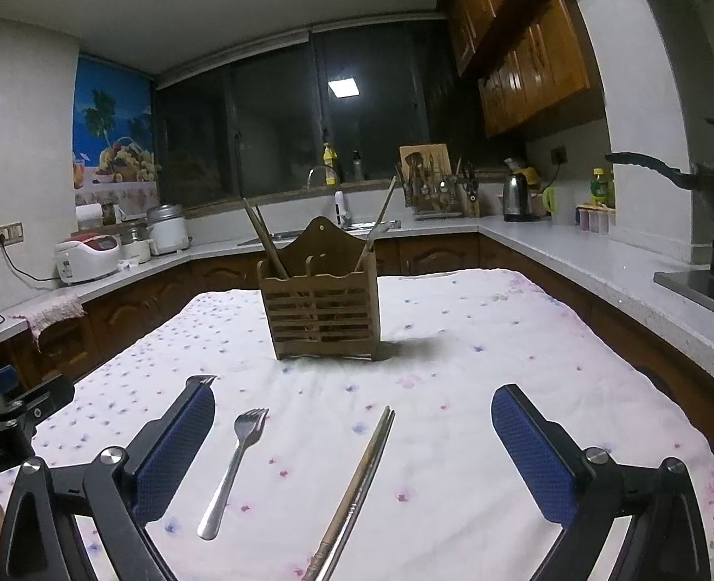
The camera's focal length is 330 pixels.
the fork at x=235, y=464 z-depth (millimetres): 258
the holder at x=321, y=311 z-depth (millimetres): 436
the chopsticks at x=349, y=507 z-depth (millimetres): 208
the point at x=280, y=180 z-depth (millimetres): 2247
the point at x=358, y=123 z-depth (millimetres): 2112
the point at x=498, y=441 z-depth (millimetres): 252
